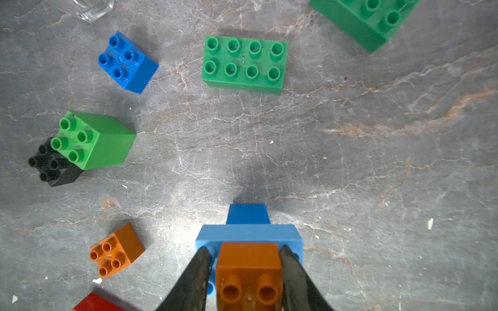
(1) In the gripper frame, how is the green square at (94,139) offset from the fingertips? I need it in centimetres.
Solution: Left 11.4 cm, up 3.9 cm and forward 5.9 cm.
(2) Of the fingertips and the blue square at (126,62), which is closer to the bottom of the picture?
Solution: The fingertips.
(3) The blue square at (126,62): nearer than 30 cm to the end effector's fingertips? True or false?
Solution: True.
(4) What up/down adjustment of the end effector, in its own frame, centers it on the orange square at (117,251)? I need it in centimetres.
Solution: Down 5.7 cm.
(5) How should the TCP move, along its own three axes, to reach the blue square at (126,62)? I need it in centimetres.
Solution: Left 9.8 cm, up 8.8 cm and forward 9.7 cm.
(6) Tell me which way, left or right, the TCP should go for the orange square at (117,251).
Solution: Left.
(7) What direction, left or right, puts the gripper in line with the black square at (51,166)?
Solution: Left.
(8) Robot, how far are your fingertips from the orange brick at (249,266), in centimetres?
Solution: About 1.4 cm.
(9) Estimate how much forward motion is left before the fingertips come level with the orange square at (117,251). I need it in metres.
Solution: About 0.043 m.
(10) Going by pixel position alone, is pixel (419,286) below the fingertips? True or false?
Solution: True.
